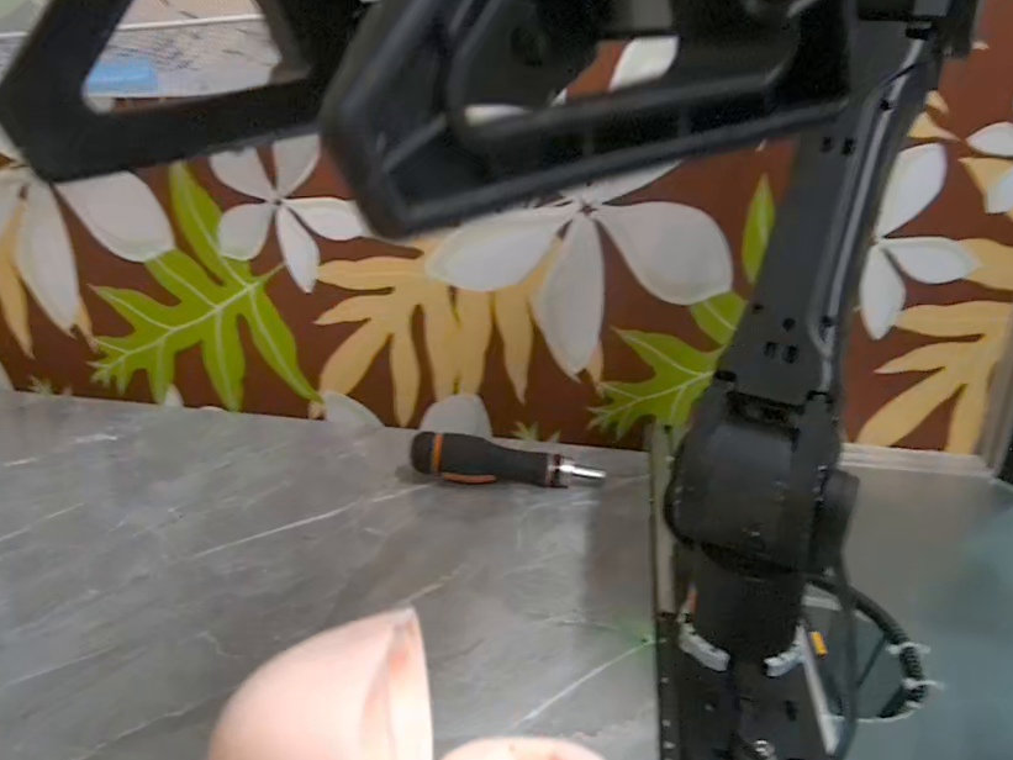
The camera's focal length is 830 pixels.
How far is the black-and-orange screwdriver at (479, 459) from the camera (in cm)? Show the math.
Actual size ≈ 14.0 cm
Opposite edges: (411, 455), (588, 467)
Size in pixels = √((588 - 411)² + (467 - 455)²) = 177 px
Depth = focal length · actual size / size in pixels = 830 · 14.0 / 177 = 65.6 cm
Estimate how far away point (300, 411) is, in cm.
82.3
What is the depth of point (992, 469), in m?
0.698
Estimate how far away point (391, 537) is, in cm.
59.0
